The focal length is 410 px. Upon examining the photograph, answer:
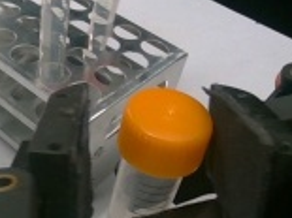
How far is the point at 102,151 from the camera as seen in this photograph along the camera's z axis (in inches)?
9.60

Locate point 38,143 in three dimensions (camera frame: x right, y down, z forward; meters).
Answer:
(-0.021, 0.007, 0.077)

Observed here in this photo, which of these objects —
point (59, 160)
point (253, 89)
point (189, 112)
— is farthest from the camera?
point (253, 89)

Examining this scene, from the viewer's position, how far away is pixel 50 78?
0.225 m

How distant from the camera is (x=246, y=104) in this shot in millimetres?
91

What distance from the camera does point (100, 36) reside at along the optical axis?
0.882 ft

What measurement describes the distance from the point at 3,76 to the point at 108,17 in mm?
81

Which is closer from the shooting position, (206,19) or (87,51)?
(87,51)

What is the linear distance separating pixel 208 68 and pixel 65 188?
13.32 inches

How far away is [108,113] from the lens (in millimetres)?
223

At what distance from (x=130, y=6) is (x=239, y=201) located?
0.401 metres

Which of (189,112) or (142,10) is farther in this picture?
(142,10)

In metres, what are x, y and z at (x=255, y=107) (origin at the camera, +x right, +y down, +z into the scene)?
(0.023, 0.000, 0.089)

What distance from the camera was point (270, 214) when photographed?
0.076 meters

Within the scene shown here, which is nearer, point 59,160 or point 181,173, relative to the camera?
point 59,160

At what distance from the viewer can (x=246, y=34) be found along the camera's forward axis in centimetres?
46.5

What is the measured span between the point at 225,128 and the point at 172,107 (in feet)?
0.050

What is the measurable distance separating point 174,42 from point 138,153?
1.125 ft

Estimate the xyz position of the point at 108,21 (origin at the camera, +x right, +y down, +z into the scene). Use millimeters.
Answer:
(-26, -60, 280)

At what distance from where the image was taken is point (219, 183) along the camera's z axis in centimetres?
10.8

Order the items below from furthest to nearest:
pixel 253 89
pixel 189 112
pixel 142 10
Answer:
pixel 142 10 > pixel 253 89 > pixel 189 112

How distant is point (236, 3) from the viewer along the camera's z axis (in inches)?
46.02
